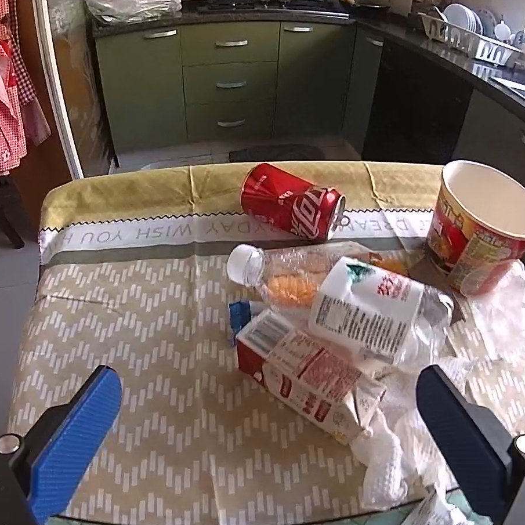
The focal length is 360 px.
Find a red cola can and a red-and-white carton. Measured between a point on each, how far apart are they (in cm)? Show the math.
Red cola can: pixel (292, 201), depth ≈ 37.0 cm
Red-and-white carton: pixel (309, 375), depth ≈ 23.8 cm
Difference in the image plane ≈ 14.5 cm
Depth difference = 37.0 - 23.8 = 13.2 cm
Total distance = sqrt(difference in the image plane^2 + depth difference^2) = sqrt(14.5^2 + 13.2^2) = 19.6 cm
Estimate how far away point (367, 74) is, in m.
1.48
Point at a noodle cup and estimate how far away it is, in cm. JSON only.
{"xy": [483, 227], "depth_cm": 28.7}
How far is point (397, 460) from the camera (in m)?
0.21
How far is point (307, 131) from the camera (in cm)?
190.4
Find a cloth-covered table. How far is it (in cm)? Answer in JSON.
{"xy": [166, 390], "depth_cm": 28.2}
